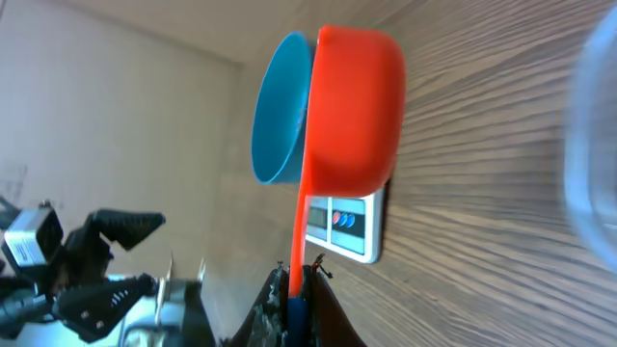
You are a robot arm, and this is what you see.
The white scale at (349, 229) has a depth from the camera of 0.331m.
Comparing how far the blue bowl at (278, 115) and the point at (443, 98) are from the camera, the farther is the blue bowl at (278, 115).
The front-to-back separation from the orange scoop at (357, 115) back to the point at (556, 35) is 0.104m.
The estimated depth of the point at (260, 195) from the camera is 0.663m.
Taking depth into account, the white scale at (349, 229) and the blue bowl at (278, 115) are 0.186m apart.
